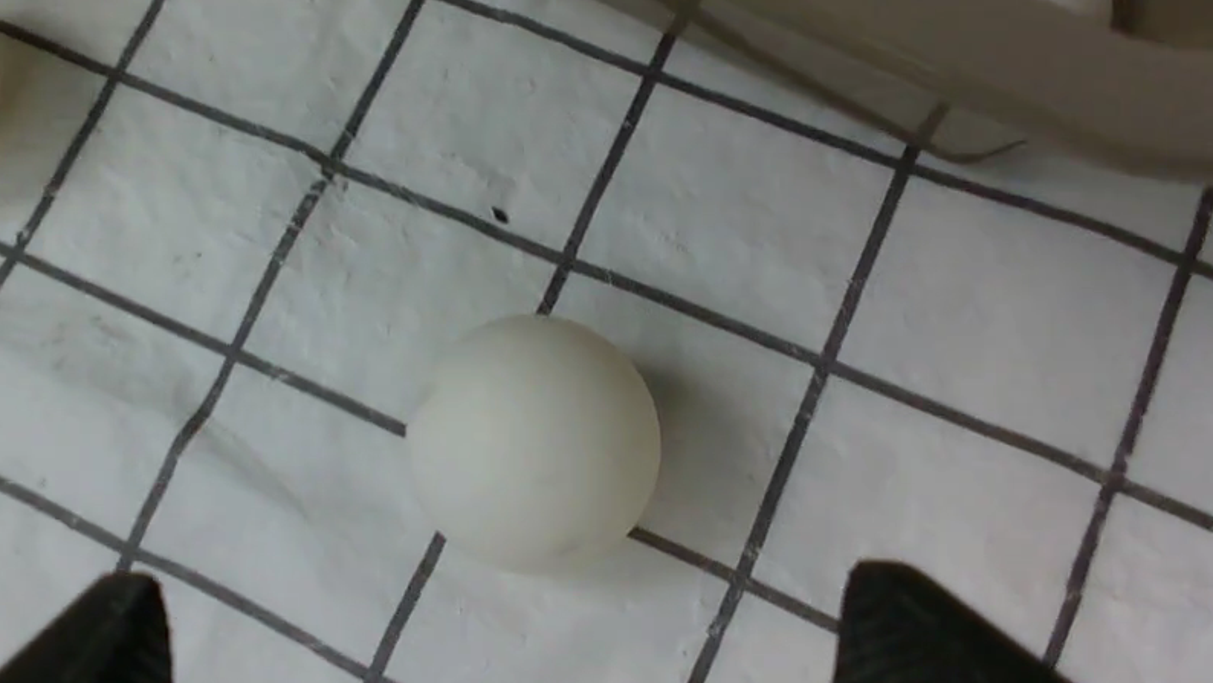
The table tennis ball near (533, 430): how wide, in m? It's about 0.038 metres across.
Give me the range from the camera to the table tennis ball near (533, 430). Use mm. Maybe 206 millimetres.
